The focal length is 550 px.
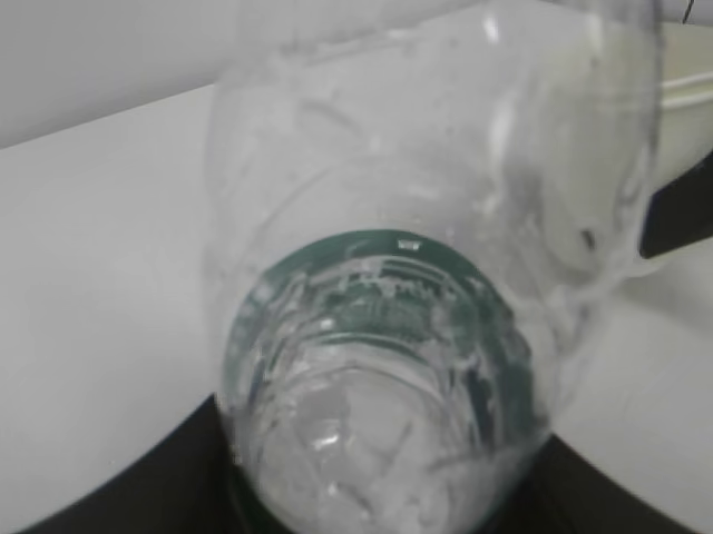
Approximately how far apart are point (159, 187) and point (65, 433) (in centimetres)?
17.3

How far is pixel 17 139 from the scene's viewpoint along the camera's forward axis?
37.7 centimetres

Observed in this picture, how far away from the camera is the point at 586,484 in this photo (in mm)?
78

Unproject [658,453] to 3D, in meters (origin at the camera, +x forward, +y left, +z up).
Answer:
(0.186, -0.102, -0.069)

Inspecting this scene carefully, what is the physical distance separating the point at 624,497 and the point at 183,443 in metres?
0.064

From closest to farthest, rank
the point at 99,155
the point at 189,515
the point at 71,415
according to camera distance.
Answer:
the point at 189,515 < the point at 71,415 < the point at 99,155

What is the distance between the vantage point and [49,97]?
1.236ft

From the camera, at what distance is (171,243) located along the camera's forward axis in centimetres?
28.5

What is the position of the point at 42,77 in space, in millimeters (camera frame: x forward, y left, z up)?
(368, 208, 114)

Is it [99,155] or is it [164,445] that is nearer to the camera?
[164,445]

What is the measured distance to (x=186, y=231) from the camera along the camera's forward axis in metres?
0.294

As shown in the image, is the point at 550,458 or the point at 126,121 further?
the point at 126,121

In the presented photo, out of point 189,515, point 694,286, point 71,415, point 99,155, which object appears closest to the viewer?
point 189,515

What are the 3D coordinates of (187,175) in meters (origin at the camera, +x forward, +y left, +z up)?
(0.345, 0.106, 0.046)

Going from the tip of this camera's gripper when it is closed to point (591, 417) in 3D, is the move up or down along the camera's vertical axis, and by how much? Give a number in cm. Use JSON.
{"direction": "down", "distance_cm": 2.9}

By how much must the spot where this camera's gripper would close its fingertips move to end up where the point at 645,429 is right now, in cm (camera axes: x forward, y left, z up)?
(7.4, -9.9, -3.2)

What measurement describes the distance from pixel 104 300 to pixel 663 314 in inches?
9.76

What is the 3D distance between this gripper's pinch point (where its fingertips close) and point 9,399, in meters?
0.157

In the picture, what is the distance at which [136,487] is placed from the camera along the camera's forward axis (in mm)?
73

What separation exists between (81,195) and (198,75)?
17.0 centimetres

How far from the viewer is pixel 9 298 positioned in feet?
0.819

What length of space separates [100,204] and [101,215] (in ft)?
0.043

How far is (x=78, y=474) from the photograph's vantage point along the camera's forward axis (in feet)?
0.592

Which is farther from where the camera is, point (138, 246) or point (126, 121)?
point (126, 121)

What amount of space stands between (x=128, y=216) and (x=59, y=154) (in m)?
0.104

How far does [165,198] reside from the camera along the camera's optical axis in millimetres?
321

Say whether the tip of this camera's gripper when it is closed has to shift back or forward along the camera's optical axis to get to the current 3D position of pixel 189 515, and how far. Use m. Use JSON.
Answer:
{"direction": "back", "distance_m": 0.050}
